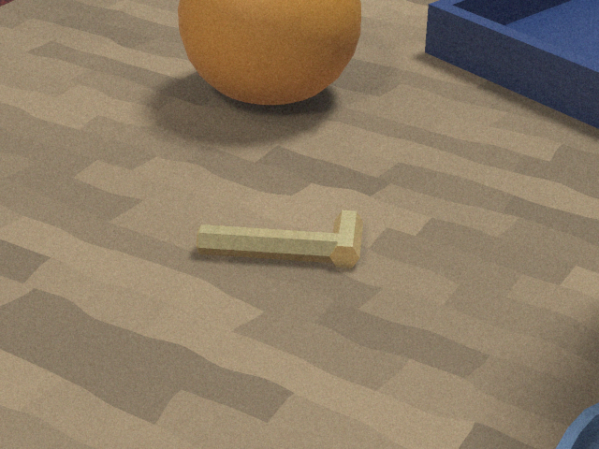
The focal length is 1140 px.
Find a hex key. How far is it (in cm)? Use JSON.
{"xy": [287, 242], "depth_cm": 33.1}
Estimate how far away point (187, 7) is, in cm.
39.6
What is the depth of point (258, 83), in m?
0.393
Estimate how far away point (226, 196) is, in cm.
36.5
